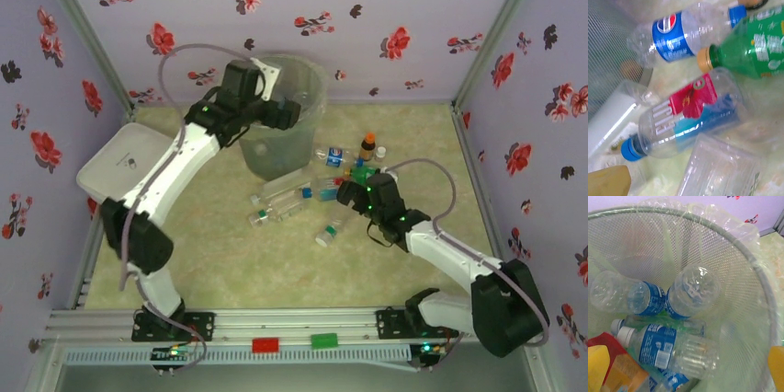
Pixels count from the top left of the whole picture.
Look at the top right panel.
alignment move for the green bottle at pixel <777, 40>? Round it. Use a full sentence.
In the wrist camera view, aligning the jaws with the green bottle at pixel <777, 40> takes a move of 5 centimetres to the right and 6 centimetres up.
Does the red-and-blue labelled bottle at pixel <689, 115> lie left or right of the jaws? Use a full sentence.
With respect to the fingers, the red-and-blue labelled bottle at pixel <689, 115> is located on the left.
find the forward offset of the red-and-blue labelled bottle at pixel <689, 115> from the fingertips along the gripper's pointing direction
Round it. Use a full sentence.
Along the tool axis, the red-and-blue labelled bottle at pixel <689, 115> sits beyond the tool tip by 8 centimetres.
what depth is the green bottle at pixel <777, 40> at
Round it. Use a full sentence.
From the viewpoint of this photo, the green bottle at pixel <777, 40> is 14 centimetres away.
